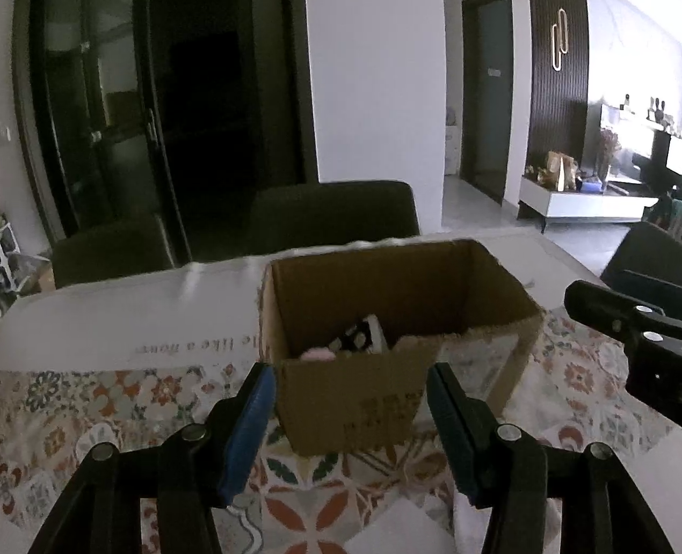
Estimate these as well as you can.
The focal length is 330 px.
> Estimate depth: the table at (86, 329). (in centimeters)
49.8 cm
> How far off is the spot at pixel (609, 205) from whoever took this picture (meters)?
2.063 m
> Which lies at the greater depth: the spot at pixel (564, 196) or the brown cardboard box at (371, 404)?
the spot at pixel (564, 196)
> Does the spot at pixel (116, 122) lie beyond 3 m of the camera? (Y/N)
N
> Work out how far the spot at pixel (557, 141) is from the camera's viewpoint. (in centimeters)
218.2 cm
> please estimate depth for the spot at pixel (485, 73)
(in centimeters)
260.4 cm
